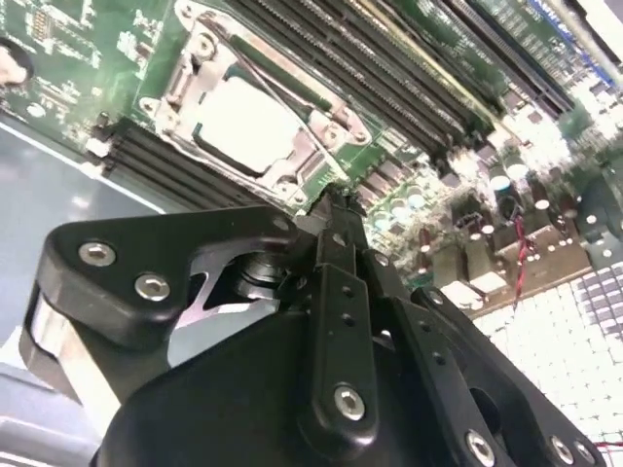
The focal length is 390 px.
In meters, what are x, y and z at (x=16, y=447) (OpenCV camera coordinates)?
(-0.118, 0.087, 0.154)

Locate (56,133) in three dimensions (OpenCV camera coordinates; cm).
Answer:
(-14.7, -5.7, 22.2)

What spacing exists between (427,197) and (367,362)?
15.5 centimetres

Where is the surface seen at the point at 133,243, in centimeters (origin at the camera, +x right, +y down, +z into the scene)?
(-3.5, 0.2, 7.7)

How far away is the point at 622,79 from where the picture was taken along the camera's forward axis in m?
0.085

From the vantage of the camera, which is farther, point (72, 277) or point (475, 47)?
point (475, 47)

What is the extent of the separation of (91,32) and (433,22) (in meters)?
0.149

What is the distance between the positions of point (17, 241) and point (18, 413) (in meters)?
0.081

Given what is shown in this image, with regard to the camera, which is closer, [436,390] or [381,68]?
[436,390]

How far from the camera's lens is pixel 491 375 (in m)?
0.092

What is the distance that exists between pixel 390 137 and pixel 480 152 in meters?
0.043

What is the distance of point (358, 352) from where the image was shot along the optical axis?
0.241 ft

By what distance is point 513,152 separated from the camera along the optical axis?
181mm

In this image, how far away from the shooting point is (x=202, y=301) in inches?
3.73

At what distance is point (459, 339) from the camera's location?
0.101 meters

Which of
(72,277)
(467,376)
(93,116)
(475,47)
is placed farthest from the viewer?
(93,116)

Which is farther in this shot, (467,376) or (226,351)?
(467,376)

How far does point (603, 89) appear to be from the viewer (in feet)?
0.506

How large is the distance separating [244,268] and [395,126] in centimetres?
10.9

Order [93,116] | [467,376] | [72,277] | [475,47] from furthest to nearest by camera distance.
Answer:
[93,116]
[475,47]
[467,376]
[72,277]

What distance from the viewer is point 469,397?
7.4 centimetres

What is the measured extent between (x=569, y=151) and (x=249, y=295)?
0.535ft

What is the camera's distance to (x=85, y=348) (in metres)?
0.065
